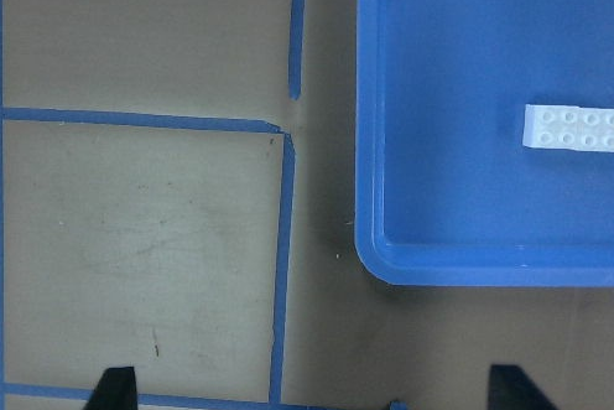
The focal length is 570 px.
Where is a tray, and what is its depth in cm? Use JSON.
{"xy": [489, 268], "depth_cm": 43.8}
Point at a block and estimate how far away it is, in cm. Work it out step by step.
Position in the image: (575, 128)
Opposite edges: (571, 150), (574, 105)
Size in the image = √((574 - 571)² + (150 - 105)²) = 45 px
Actual size ≈ 3.3 cm
Distance from the camera = focal length × actual size / size in the image = 570 × 3.3 / 45 = 41.8 cm
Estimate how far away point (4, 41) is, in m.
0.463
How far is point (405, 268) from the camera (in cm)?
44.1
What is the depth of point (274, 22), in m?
0.450
